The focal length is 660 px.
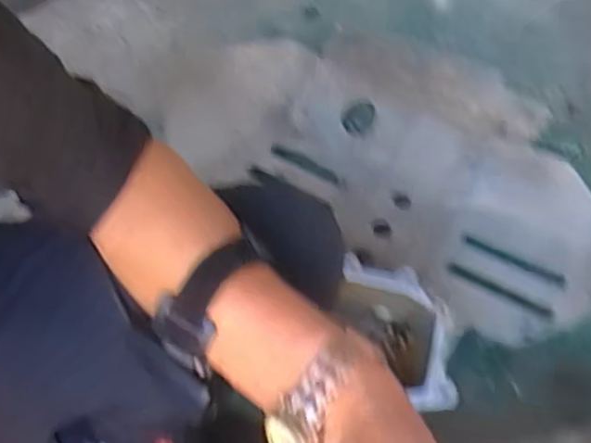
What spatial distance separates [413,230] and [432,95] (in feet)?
0.722

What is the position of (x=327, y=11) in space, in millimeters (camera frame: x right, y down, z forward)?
(61, -406, 1273)

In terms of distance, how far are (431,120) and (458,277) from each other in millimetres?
272

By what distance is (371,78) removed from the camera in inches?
40.34

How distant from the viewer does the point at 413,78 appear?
39.62 inches

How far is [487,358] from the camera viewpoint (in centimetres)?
82.9

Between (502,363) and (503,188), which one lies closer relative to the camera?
(502,363)

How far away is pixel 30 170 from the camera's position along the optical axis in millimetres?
359

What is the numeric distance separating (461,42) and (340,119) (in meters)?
0.316

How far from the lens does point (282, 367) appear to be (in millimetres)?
340

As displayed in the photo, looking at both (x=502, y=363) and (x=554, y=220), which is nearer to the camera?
(x=502, y=363)

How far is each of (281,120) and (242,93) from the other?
0.079m

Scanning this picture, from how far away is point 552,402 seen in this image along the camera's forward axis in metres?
0.802

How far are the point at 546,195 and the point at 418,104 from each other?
23.2 cm

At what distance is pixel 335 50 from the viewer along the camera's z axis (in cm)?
103.5

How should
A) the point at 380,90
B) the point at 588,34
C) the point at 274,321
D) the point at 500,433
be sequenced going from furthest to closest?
the point at 588,34 → the point at 380,90 → the point at 500,433 → the point at 274,321

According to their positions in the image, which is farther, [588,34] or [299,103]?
[588,34]

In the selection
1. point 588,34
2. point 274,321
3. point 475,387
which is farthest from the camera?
point 588,34

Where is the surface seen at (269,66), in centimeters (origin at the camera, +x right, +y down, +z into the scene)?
(-4.1, -24.7, 104.7)

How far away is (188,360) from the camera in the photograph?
0.382 m

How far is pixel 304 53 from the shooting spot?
40.15 inches

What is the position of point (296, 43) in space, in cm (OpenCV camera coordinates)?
(0.2, -28.6, 105.6)

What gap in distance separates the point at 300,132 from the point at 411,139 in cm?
17.6
